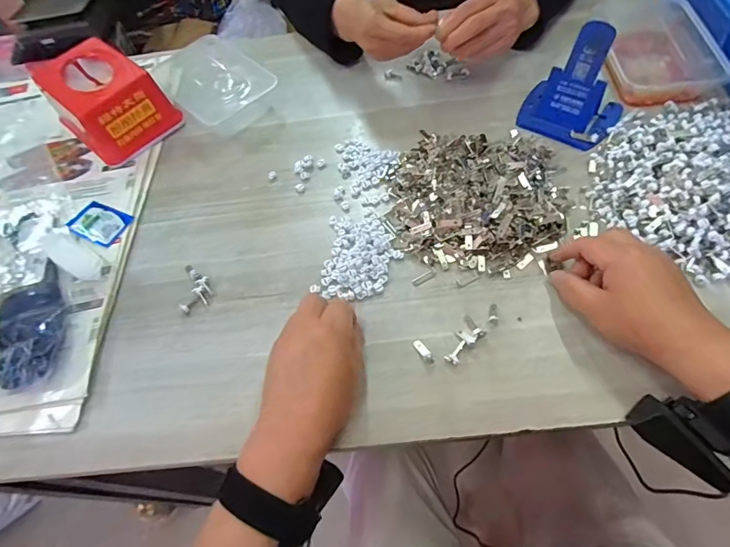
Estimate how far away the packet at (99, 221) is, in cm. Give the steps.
Edges: (66, 225), (133, 217)
True span: about 7.6 cm
Apparent span = sqrt((133 - 66)^2 + (225 - 217)^2) = 67 px
Focal length: about 430 px
Distance from the camera = focal length * true span / apparent span = 430 * 7.6 / 67 = 48.8 cm
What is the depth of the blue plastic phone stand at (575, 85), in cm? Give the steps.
Edges: (613, 26), (528, 131)
True span: about 14.5 cm
Apparent span = sqrt((613 - 528)^2 + (131 - 26)^2) = 135 px
Distance from the camera = focal length * true span / apparent span = 430 * 14.5 / 135 = 46.2 cm
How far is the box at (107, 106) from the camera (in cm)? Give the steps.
Edges: (66, 51), (147, 148)
True span: about 15.7 cm
Apparent span = sqrt((147 - 66)^2 + (148 - 51)^2) = 126 px
Distance from the camera = focal length * true span / apparent span = 430 * 15.7 / 126 = 53.6 cm
